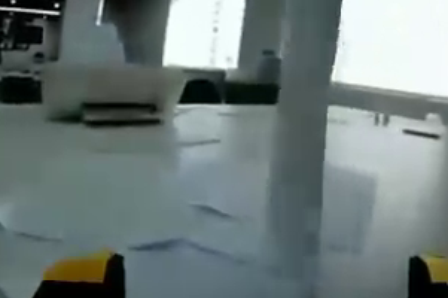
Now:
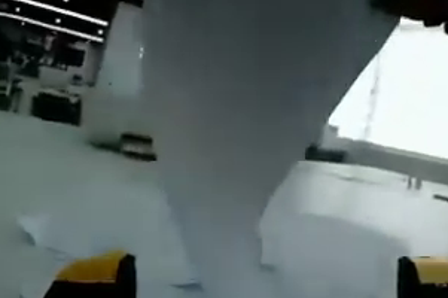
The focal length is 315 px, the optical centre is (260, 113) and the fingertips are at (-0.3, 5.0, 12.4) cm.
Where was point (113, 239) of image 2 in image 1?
[84, 215]
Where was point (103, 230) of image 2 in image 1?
[73, 207]
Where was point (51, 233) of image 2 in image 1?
[21, 217]
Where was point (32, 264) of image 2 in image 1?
[5, 251]
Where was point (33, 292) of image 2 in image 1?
[11, 284]
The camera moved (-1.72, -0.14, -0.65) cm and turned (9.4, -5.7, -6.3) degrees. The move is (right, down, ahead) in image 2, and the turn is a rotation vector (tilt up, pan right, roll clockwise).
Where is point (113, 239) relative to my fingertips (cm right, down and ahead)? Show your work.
Same point in image 1: (84, 215)
Lens distortion: too large to triangulate
Estimated depth ≈ 28.7 cm
Right of the camera ≈ -15.6 cm
Down from the camera ≈ 13.3 cm
From the fingertips = (right, down, depth) − fingertips = (-15.6, 13.3, 28.7) − (-0.3, 5.0, 12.4) = (-15.3, 8.3, 16.3) cm
If I closed now, would that point be between the fingertips? no
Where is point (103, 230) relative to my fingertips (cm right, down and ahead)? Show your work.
Same point in image 1: (73, 207)
Lens distortion: too large to triangulate
Estimated depth ≈ 29.8 cm
Right of the camera ≈ -17.4 cm
Down from the camera ≈ 12.9 cm
From the fingertips = (right, down, depth) − fingertips = (-17.4, 12.9, 29.8) − (-0.3, 5.0, 12.4) = (-17.1, 7.9, 17.4) cm
If I closed now, would that point be between the fingertips? no
